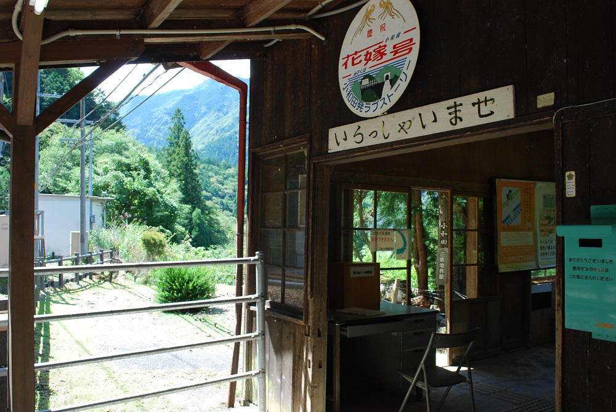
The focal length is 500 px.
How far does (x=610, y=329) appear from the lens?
75.9 inches

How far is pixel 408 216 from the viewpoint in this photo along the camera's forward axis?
5.26 metres

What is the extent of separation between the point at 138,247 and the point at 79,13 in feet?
58.6

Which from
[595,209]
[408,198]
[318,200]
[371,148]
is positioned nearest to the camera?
[595,209]

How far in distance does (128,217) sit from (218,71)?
30.0 meters

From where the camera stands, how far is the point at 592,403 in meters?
1.99

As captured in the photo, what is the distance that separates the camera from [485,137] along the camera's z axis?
253 cm

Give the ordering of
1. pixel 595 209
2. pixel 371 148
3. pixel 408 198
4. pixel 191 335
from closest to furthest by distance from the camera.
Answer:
pixel 595 209 → pixel 371 148 → pixel 408 198 → pixel 191 335

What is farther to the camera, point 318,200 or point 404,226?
point 404,226

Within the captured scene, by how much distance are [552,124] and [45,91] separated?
48618 millimetres

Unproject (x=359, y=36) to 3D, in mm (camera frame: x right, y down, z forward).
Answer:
(334, -1105, 3246)

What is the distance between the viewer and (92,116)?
41281 millimetres

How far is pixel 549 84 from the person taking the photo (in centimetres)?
219

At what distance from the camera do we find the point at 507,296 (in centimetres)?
598

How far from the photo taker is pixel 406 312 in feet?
14.5

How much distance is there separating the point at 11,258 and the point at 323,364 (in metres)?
2.20

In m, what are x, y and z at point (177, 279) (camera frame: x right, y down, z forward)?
(-3.05, 1.71, 11.66)

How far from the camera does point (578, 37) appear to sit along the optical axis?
2.10 meters

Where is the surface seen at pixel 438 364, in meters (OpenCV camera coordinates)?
(1.44, 1.76, 5.52)

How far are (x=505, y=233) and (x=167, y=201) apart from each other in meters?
31.6

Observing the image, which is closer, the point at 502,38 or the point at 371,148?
the point at 502,38

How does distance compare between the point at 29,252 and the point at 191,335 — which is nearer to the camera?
the point at 29,252

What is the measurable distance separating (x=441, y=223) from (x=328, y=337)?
2.24 meters
